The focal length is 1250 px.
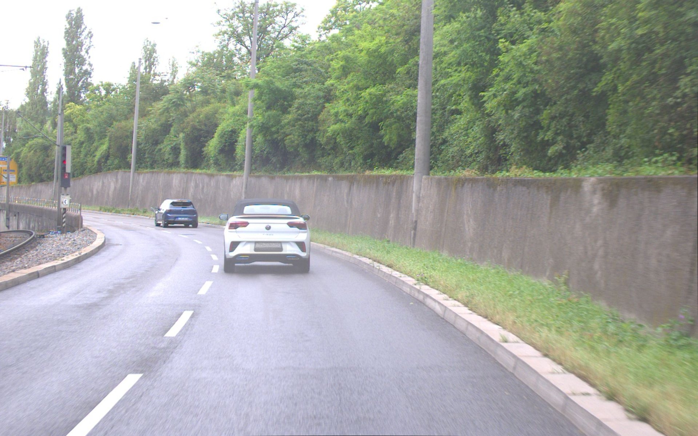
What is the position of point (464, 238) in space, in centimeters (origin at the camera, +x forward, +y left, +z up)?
(2487, -234, -49)

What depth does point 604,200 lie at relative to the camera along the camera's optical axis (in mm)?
14705

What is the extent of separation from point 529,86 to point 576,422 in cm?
1596

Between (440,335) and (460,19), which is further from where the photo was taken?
(460,19)

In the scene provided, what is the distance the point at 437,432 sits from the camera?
8.08 meters

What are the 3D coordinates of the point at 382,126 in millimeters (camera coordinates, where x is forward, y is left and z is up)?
(46139, -1321, 3201)

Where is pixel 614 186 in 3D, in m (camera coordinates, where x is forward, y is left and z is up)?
(14.30, -3.08, 0.30)

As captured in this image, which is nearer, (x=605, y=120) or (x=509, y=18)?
(x=605, y=120)

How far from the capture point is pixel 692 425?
6.94 m

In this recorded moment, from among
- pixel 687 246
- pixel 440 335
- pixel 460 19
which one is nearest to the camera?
pixel 687 246

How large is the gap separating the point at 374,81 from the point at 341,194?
4742mm

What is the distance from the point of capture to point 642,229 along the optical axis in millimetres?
12862

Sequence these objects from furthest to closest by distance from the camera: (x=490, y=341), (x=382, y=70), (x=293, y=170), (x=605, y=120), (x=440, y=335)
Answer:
1. (x=293, y=170)
2. (x=382, y=70)
3. (x=605, y=120)
4. (x=440, y=335)
5. (x=490, y=341)

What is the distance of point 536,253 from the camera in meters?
18.3

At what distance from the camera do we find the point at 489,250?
2210cm

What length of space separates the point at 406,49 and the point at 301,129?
17.5m

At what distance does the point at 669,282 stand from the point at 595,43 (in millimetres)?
8495

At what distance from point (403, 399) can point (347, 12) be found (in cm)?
6980

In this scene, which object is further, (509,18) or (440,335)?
(509,18)

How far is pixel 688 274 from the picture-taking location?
445 inches

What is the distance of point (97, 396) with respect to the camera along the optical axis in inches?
373

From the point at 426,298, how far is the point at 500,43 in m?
10.7

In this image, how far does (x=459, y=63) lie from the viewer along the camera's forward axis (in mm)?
27577
